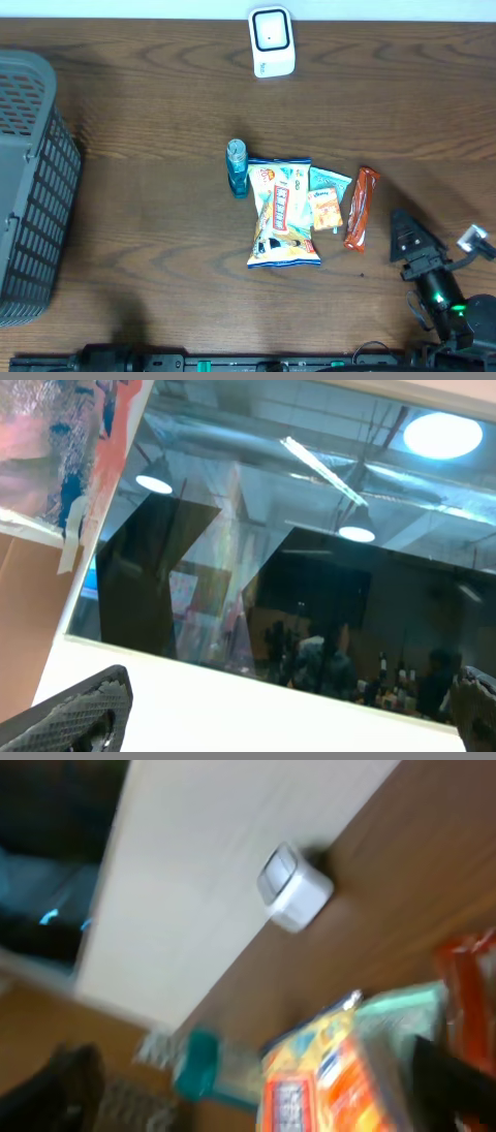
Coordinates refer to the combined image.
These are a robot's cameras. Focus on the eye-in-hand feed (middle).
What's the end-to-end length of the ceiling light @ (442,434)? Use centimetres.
about 22.2 cm
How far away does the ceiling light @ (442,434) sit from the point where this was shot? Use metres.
about 0.975 m
